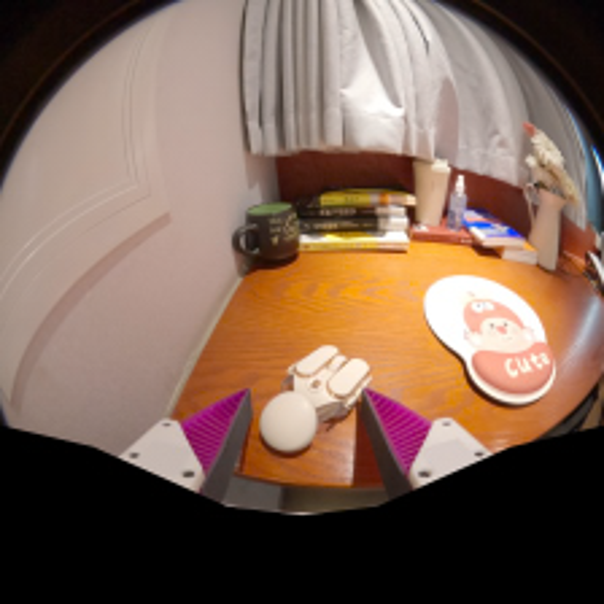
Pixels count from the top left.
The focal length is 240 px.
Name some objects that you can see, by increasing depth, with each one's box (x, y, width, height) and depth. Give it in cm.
1. white plastic device: [410, 418, 83, 70], 6.9 cm
2. white plastic device: [119, 418, 86, 73], 7.0 cm
3. white round object: [259, 391, 59, 62], 16.3 cm
4. white plastic device: [289, 345, 83, 76], 19.4 cm
5. white round object: [423, 275, 132, 129], 29.4 cm
6. black mug: [232, 202, 67, 60], 36.6 cm
7. white cup: [413, 159, 37, 68], 40.4 cm
8. clear spray bottle: [448, 175, 18, 54], 41.8 cm
9. book: [299, 232, 111, 19], 42.2 cm
10. book: [299, 216, 111, 16], 44.1 cm
11. book: [410, 218, 65, 27], 44.2 cm
12. book: [294, 189, 121, 21], 44.6 cm
13. book: [297, 205, 110, 13], 45.5 cm

